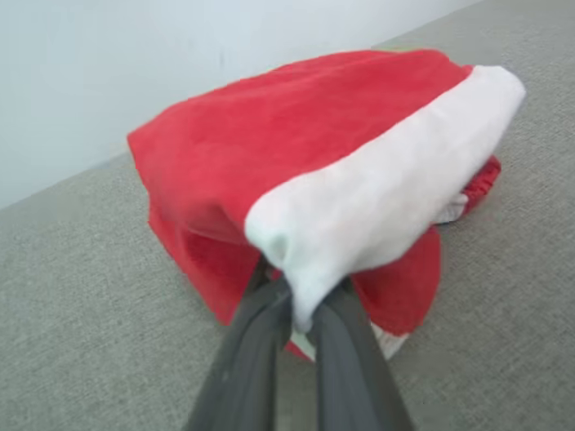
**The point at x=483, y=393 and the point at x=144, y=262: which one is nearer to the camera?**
point at x=483, y=393

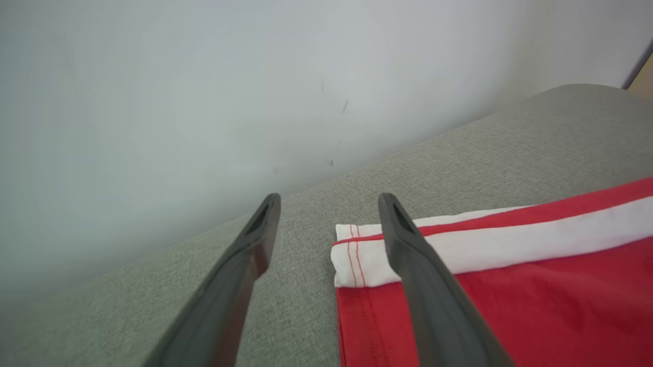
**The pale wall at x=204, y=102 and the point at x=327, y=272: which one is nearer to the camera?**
point at x=327, y=272

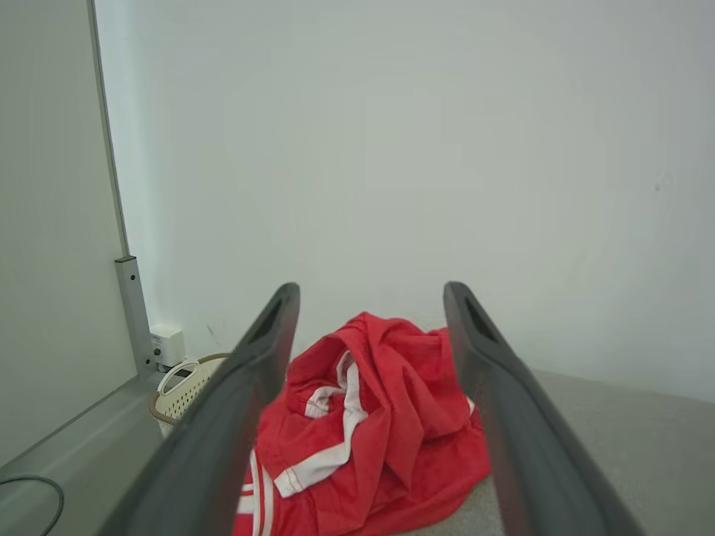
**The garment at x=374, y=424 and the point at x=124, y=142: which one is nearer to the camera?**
garment at x=374, y=424

